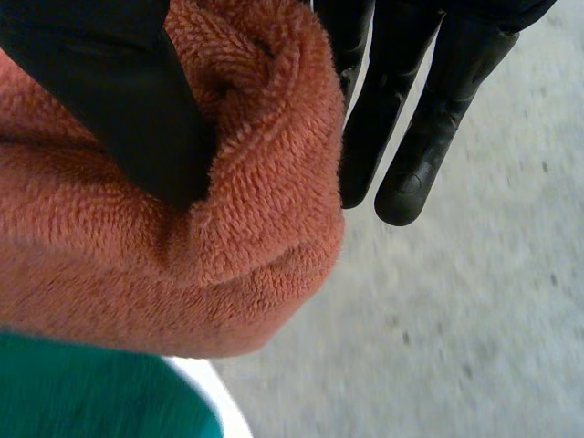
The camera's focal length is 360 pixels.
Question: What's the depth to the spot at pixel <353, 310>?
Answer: 0.427 m

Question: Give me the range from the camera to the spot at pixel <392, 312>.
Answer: 0.421 m

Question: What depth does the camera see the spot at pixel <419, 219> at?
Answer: 0.433 m

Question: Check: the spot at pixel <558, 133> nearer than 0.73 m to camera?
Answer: yep

